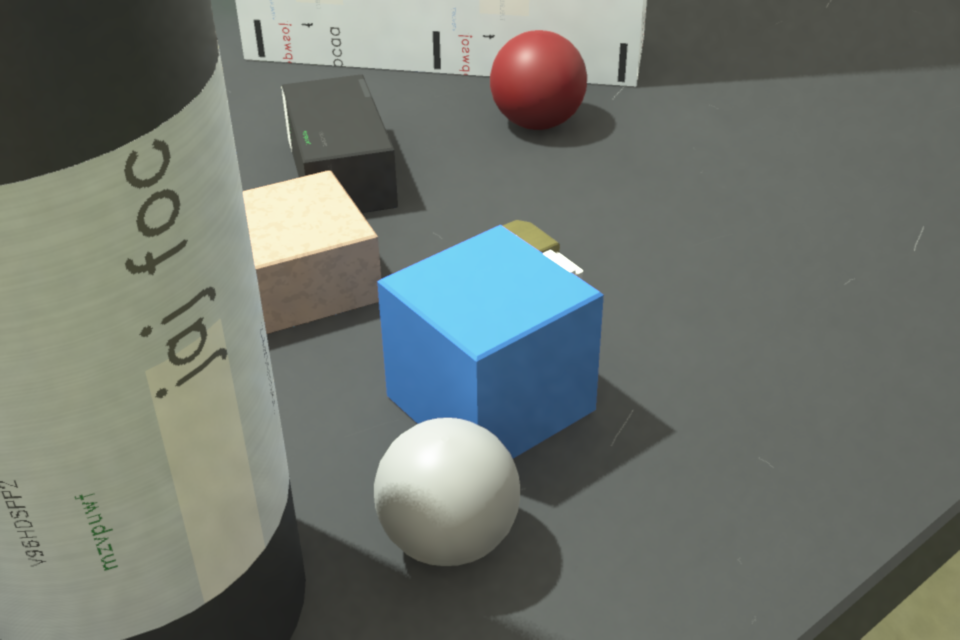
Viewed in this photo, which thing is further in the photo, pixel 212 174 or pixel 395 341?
pixel 395 341

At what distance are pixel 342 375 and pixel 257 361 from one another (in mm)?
130

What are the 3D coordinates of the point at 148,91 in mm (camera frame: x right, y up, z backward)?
(-55, 38, -190)

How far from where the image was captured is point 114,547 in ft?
0.765

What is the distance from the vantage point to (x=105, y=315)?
20.2 centimetres

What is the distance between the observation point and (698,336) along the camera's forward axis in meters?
0.393

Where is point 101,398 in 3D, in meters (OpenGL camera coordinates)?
(-0.070, -0.015, -0.211)

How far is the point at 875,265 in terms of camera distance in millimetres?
425

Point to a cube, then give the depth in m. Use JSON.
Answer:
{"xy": [492, 339], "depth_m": 0.318}

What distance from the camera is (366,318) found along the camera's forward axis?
40.3 cm

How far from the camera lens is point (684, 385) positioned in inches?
14.69

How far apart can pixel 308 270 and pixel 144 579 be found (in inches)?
6.43

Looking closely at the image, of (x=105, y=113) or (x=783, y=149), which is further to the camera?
(x=783, y=149)

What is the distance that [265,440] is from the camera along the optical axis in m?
0.259

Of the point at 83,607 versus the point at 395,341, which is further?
the point at 395,341

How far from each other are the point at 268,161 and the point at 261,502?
25.5 cm

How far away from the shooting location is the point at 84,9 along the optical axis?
17.4 cm

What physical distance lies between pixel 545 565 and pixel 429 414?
0.062 m
